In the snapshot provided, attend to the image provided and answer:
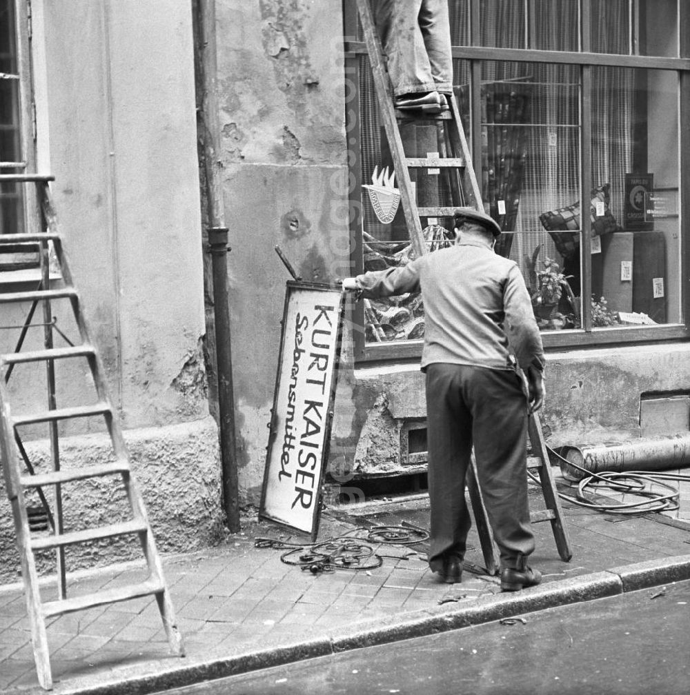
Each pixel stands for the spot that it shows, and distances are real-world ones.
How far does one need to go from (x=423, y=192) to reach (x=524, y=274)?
1582 millimetres

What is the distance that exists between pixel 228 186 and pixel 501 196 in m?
2.70

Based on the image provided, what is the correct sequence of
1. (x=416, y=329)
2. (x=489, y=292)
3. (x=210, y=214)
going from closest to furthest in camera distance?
(x=489, y=292), (x=210, y=214), (x=416, y=329)

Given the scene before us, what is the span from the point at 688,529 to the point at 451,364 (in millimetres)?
2408

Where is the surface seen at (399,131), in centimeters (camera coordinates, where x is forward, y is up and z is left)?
(780, 144, -37)

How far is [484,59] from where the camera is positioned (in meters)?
9.36

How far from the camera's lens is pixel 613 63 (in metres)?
9.97

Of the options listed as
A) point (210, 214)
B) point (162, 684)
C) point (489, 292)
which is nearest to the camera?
point (162, 684)

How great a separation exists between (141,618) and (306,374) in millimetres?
2071

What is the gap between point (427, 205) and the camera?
8273mm

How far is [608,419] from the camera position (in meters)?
9.70

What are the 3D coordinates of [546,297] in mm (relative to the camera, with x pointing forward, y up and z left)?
(9930, 424, -1707)

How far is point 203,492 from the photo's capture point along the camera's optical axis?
7402mm

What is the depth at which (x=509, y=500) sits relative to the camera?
6.41 metres

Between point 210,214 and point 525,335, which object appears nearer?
point 525,335

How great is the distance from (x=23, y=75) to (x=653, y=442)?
5.67 m

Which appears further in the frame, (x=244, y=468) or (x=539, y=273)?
(x=539, y=273)

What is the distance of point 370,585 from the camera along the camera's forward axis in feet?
21.7

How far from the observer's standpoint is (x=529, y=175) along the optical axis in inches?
385

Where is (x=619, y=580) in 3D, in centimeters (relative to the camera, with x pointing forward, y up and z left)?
(663, -132, -156)

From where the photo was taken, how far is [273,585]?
21.8 feet

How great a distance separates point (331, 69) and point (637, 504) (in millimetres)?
3769

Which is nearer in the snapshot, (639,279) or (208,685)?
(208,685)
